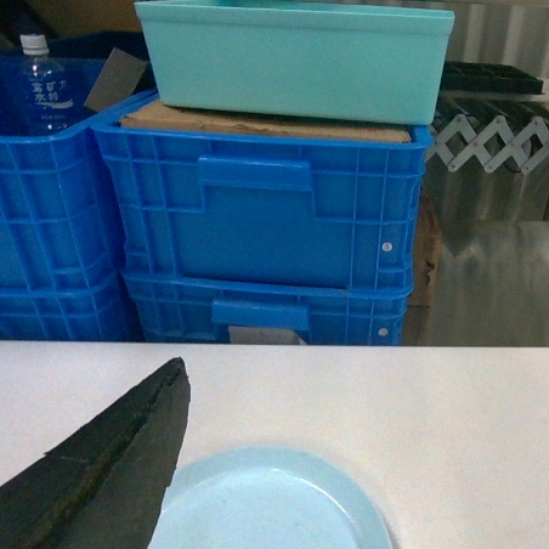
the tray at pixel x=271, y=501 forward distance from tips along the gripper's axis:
14.1 centimeters.
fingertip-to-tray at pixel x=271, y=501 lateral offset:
6.3 centimeters left.
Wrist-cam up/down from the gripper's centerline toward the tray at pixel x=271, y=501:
Down.
